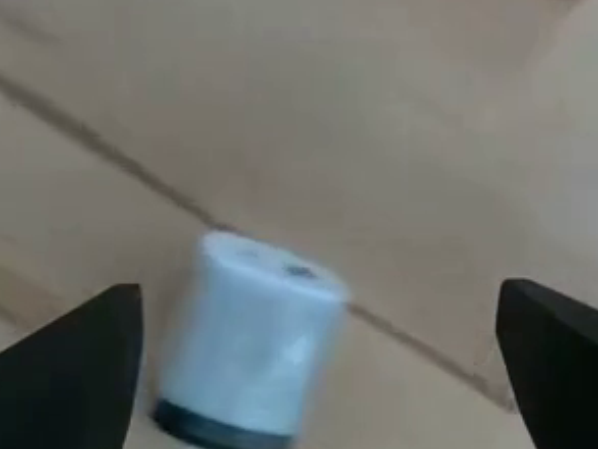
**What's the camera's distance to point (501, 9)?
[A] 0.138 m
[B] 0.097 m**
[A]

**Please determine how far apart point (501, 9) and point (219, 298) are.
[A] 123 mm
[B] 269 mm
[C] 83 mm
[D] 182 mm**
[C]

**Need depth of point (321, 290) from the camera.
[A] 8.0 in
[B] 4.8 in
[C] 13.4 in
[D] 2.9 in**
[B]

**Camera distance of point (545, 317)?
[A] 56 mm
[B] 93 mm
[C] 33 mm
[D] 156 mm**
[B]

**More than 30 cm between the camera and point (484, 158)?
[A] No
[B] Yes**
[A]

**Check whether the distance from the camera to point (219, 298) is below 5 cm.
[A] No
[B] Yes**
[A]

